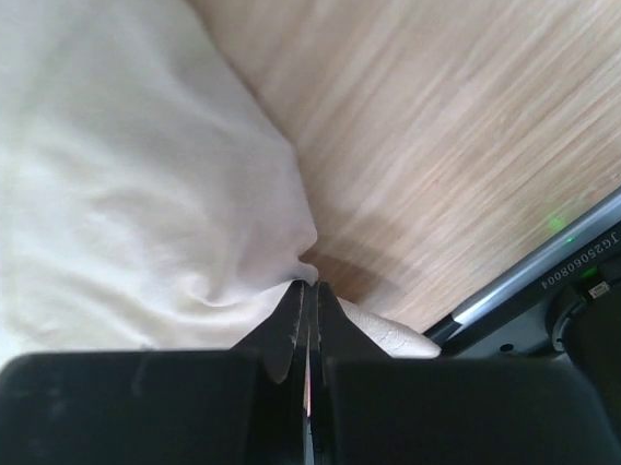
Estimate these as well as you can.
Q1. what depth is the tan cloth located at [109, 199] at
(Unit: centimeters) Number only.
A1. 15.6

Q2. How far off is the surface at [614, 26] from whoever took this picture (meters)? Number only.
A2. 0.116

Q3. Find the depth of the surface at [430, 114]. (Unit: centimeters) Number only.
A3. 13.4

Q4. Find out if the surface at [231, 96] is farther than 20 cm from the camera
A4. No

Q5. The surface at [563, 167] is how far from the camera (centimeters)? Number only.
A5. 14.5

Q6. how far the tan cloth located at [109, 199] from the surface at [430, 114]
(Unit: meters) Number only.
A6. 0.115

